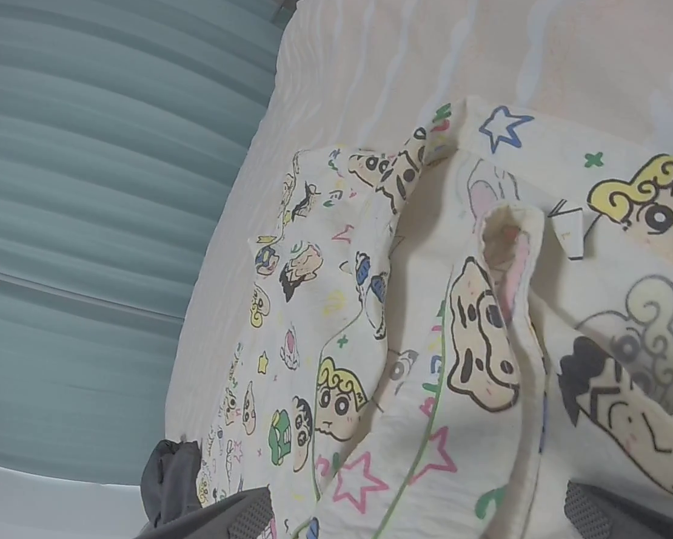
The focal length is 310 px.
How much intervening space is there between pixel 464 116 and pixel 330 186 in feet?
0.434

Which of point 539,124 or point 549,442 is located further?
point 539,124

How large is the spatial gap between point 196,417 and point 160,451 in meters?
0.157

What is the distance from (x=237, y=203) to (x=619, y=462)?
0.950m

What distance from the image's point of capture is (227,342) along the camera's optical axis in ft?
1.625

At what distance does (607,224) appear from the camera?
76 mm

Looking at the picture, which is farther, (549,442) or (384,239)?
(384,239)

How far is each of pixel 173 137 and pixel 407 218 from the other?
61.00 inches

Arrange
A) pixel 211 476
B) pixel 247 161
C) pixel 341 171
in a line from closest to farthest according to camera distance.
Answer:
pixel 341 171
pixel 211 476
pixel 247 161

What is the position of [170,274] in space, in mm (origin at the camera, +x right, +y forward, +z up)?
(-859, 1600, 2)

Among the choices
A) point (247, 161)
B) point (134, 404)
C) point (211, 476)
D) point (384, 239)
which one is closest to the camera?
point (384, 239)

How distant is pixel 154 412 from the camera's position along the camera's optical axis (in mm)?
1837

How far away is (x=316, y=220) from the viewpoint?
0.248 meters

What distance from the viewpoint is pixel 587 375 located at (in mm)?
62

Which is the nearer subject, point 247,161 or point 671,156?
point 671,156

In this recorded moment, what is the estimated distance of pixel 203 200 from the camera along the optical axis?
5.006ft

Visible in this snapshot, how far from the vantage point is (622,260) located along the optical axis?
0.069 metres

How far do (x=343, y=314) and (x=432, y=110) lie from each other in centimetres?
14.5

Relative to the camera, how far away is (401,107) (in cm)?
23.1

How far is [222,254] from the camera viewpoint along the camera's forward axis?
0.843m

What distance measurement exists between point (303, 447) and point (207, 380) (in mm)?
474

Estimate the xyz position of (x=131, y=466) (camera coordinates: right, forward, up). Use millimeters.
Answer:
(-1606, 1902, -1330)

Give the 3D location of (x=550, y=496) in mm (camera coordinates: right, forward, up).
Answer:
(60, 62, -65)
